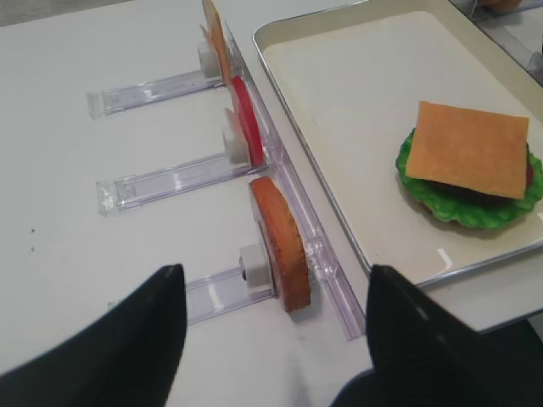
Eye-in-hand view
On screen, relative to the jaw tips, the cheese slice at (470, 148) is higher.
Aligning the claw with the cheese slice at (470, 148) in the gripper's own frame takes 0.167 metres to the right and 0.029 metres down.
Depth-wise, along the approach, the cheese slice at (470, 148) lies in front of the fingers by 0.232 metres.
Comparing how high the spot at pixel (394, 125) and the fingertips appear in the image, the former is higher.
